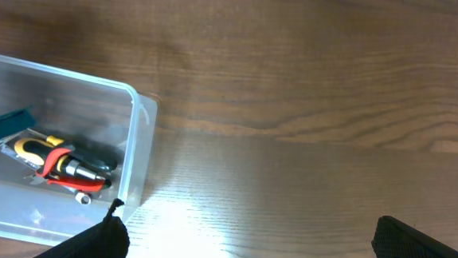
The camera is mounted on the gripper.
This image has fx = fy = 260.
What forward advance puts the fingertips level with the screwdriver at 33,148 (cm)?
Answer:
approximately 22cm
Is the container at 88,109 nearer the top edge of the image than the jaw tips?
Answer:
yes
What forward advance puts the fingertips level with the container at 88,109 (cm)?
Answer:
approximately 27cm
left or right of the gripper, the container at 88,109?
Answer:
left
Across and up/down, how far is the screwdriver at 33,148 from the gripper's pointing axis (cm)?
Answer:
left: 28cm, then down: 7cm
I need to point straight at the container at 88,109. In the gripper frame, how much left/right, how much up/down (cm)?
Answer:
left: 23cm, then down: 4cm
